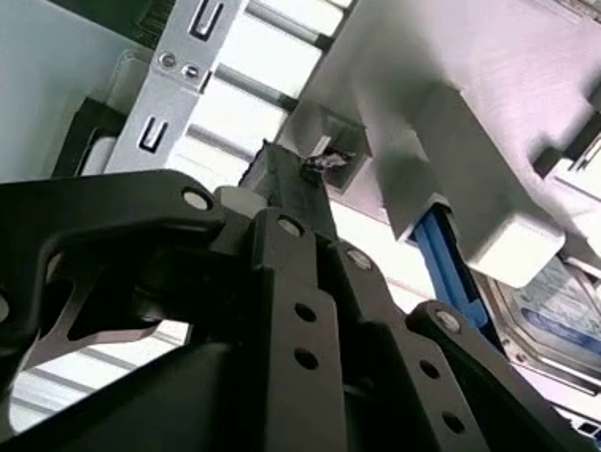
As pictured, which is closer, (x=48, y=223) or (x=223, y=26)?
(x=48, y=223)

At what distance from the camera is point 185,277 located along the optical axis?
111mm

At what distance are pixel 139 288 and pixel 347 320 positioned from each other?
1.46 inches

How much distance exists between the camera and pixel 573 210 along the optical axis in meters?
0.404

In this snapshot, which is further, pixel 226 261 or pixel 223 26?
pixel 223 26

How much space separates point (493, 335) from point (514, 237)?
0.165 feet

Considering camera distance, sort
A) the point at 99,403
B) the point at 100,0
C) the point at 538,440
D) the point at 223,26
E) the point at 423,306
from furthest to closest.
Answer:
1. the point at 100,0
2. the point at 223,26
3. the point at 423,306
4. the point at 538,440
5. the point at 99,403

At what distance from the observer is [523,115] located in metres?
0.368

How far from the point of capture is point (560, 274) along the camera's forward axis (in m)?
0.359

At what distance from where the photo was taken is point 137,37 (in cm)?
18.5

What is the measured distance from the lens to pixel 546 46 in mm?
348

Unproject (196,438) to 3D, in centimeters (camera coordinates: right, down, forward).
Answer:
(-1.2, 2.5, 7.2)

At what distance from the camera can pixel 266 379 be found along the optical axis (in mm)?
76

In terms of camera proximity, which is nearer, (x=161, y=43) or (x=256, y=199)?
(x=256, y=199)

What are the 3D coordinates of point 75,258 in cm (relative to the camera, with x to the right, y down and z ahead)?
(-3.4, 0.5, 9.2)

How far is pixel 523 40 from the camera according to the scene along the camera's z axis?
0.345m

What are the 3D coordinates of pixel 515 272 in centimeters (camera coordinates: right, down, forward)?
(8.2, 1.8, 25.0)

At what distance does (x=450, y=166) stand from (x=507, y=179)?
1.85 inches

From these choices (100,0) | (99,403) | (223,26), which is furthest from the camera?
(100,0)

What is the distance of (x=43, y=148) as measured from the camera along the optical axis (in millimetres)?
197

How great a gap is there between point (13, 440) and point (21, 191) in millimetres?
42

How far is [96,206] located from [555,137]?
33.5cm

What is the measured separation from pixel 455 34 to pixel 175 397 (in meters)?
0.307
